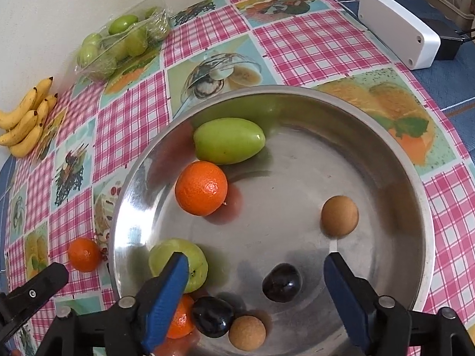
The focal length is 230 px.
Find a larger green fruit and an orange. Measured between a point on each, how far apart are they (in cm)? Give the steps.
Larger green fruit: pixel (222, 141), depth: about 16.5 cm
Orange: pixel (202, 187), depth: about 15.6 cm
Gap across the image: about 3.6 cm
Depth gap = 16.5 - 15.6 = 0.9 cm
Distance = sqrt(gap across the image^2 + depth gap^2) = sqrt(3.6^2 + 0.9^2) = 3.7 cm
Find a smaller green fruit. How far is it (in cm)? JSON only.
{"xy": [122, 23], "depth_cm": 26.2}
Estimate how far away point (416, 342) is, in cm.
5.6
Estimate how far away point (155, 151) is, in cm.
18.2
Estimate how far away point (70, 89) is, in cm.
36.3
